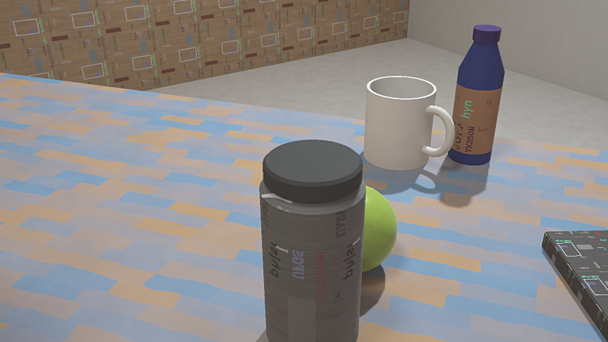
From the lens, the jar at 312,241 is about 355 mm away.
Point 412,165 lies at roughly 677 mm from the camera.
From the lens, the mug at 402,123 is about 649 mm away.
